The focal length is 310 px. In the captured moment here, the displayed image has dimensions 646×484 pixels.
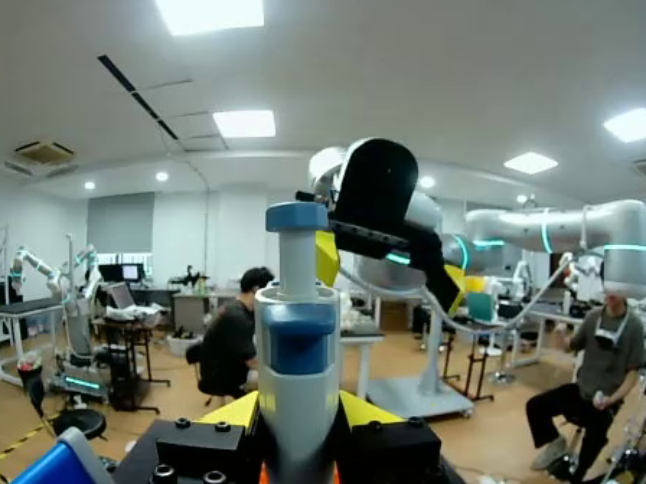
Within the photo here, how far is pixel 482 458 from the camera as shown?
1371mm

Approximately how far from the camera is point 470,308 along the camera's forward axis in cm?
252.0

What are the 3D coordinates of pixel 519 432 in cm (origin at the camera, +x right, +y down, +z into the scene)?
(152.0, 133.6, 159.6)

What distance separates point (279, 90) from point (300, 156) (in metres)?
1.44

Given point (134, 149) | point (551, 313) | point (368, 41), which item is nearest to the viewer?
point (368, 41)

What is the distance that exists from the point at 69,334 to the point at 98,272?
829 mm

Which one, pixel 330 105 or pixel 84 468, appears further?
pixel 330 105

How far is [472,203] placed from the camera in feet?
19.66

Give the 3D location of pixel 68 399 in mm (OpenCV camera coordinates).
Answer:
(-2123, 1259, 1635)

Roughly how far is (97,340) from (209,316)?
153.5 centimetres

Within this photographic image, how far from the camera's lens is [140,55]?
1.58 metres

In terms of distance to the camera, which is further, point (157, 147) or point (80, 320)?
point (157, 147)

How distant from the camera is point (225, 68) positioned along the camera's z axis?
1.98 metres

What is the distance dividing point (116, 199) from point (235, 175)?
2.49 meters

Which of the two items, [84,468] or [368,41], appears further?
[368,41]

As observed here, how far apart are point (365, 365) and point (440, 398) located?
36.37 inches

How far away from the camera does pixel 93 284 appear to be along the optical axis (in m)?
2.40

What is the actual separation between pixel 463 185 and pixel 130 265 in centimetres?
591.9

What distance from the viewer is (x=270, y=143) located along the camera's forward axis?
3.65 meters

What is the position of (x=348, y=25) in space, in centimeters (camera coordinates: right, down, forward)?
(19.0, -138.0, 157.7)

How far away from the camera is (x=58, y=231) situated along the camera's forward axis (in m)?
4.03

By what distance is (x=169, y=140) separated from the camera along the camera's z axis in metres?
3.18

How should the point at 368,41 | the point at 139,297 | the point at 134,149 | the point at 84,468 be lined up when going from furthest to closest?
the point at 139,297
the point at 134,149
the point at 368,41
the point at 84,468
